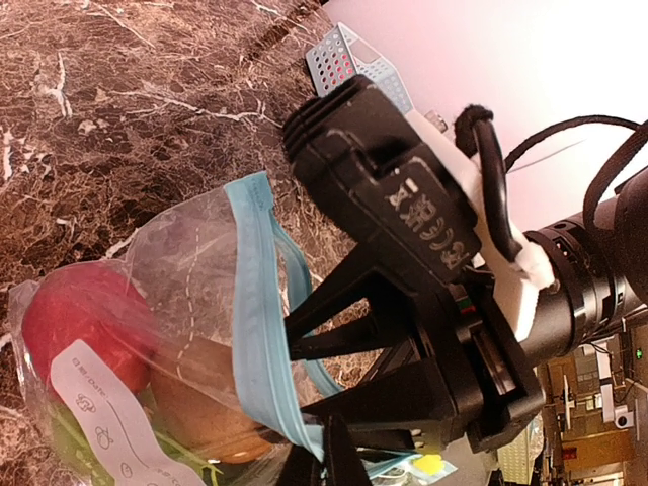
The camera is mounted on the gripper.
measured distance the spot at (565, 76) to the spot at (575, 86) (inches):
1.2
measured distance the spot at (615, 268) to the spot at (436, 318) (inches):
3.3
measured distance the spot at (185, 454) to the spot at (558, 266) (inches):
6.8
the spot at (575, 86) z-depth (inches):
20.3
